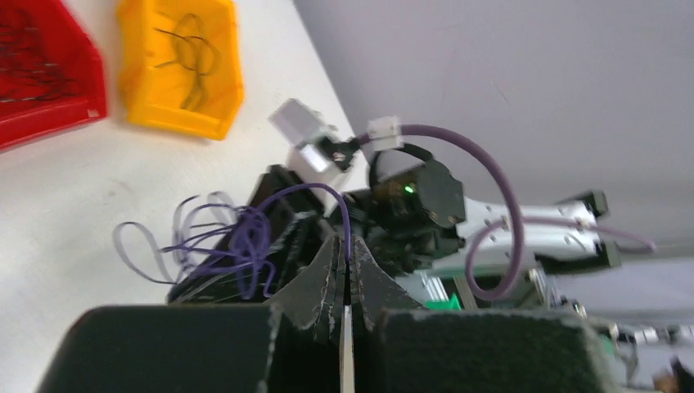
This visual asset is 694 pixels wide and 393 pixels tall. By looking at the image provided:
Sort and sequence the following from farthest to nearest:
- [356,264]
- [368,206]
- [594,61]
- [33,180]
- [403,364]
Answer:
[594,61] → [33,180] → [368,206] → [356,264] → [403,364]

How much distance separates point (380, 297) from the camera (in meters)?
0.08

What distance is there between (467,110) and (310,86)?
32.4 centimetres

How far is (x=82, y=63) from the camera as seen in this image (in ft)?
1.07

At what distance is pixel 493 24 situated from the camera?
64.4cm

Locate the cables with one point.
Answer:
(249, 241)

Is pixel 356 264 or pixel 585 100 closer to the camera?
pixel 356 264

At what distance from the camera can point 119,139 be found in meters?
0.40

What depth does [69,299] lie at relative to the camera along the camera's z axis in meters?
0.33

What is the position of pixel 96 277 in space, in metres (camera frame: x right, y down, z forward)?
(-0.251, 0.082, 0.352)

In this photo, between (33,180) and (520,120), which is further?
(520,120)

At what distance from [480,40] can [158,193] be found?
1.978 feet

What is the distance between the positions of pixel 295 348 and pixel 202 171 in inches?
18.57

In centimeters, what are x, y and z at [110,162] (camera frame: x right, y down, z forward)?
(-25.9, -3.6, 38.5)

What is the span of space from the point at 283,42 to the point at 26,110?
0.45m

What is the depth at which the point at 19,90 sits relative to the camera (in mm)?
322

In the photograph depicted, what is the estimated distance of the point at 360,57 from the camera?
2.474 feet

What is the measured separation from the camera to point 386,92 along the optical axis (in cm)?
77.2
